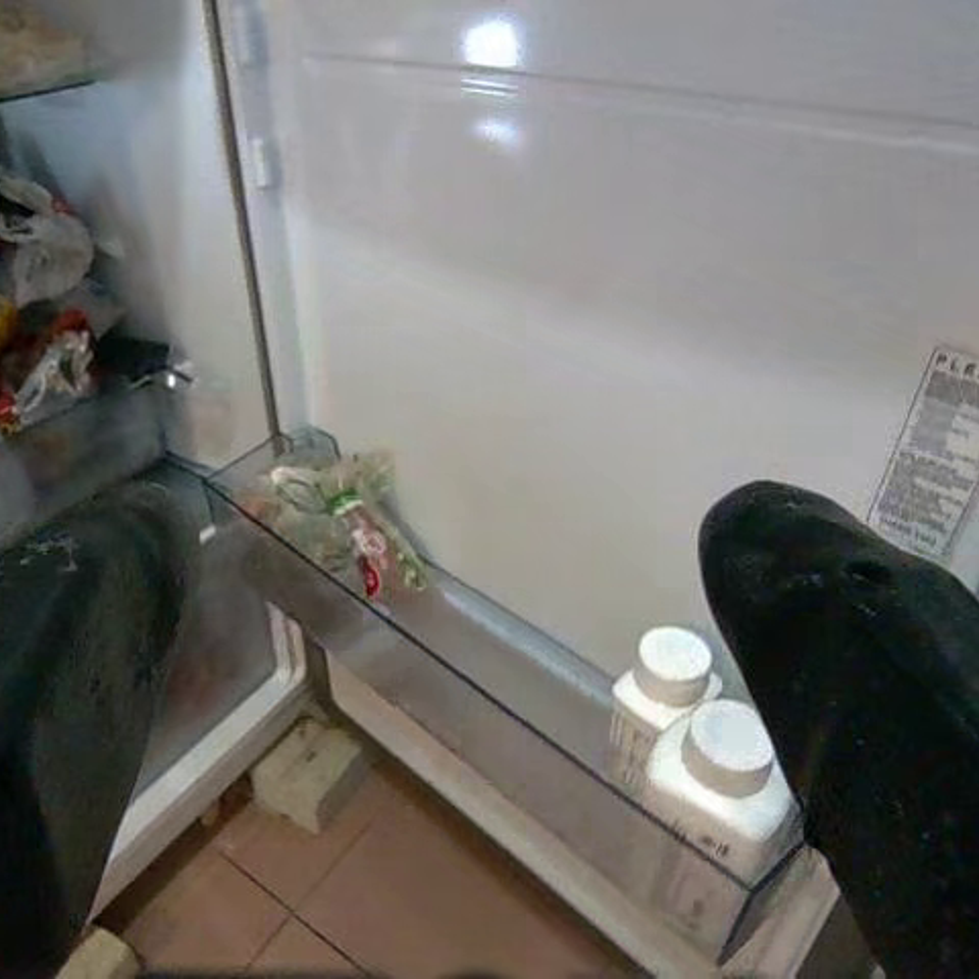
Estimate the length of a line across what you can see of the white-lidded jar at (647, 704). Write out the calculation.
Actual size ≈ 7.6 cm
Edge pixels: (610, 752), (701, 639)
Size in pixels = √((701 − 610)² + (752 − 639)²) = 145 px
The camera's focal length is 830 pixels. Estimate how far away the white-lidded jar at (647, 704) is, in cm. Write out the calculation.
Depth = focal length × actual size / size in pixels = 830 × 7.6 / 145 = 43.5 cm
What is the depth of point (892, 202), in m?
0.306
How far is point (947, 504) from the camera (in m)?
0.327
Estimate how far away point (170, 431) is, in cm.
81.3
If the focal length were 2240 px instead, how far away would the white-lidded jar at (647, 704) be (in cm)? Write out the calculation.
Depth = focal length × actual size / size in pixels = 2240 × 7.6 / 145 = 117.4 cm
